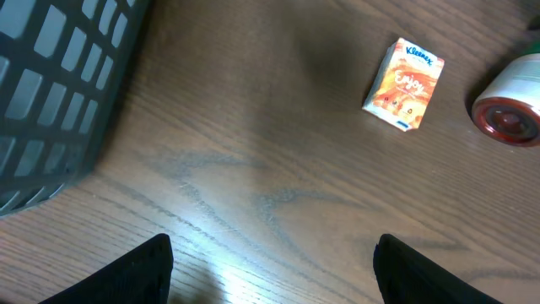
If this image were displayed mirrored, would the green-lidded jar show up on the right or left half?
left
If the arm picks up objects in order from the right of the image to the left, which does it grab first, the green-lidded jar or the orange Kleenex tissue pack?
the green-lidded jar
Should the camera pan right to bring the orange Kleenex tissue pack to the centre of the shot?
yes
